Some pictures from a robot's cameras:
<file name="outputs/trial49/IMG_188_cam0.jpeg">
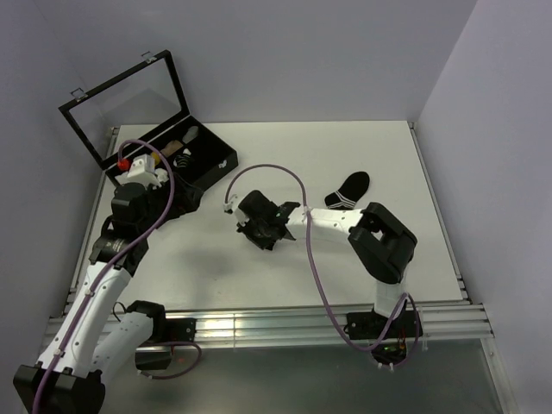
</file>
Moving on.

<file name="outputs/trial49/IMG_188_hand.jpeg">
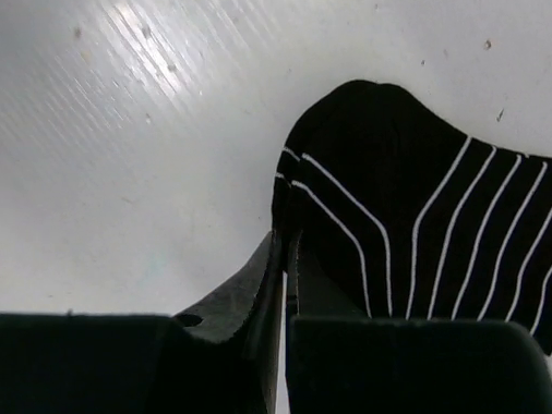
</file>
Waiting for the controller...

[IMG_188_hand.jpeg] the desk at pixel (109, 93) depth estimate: 0.156 metres
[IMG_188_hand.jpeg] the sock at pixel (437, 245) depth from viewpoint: 0.164 metres
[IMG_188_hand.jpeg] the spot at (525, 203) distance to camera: 0.156 metres
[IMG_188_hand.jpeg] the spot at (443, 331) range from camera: 0.033 metres
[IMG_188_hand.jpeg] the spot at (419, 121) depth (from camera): 0.149 metres
